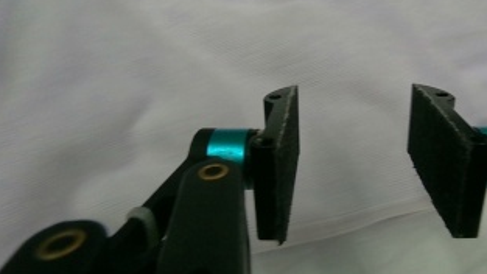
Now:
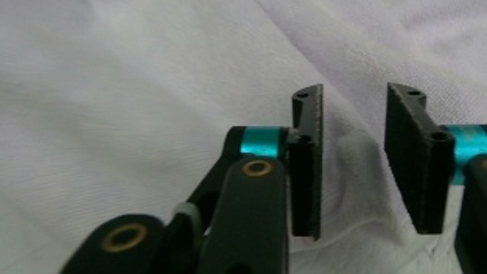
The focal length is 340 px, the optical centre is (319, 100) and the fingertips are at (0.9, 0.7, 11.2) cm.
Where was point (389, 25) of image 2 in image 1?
[444, 64]
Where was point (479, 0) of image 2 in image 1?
out of view
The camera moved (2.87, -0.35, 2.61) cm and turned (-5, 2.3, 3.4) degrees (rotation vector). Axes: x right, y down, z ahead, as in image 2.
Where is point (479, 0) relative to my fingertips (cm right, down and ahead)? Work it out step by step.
In image 1: out of view, so can't triangulate
Depth ≈ 17.5 cm
Right of the camera = (x - centre x) × depth / focal length = (479 - 319) × 17.5 / 340 = 8.2 cm
Down from the camera = (y - centre y) × depth / focal length = (0 - 100) × 17.5 / 340 = -5.1 cm
From the fingertips = (right, down, depth) - fingertips = (8.2, -5.1, 17.5) - (0.9, 0.7, 11.2) = (7.3, -5.8, 6.3) cm
Between the fingers? no
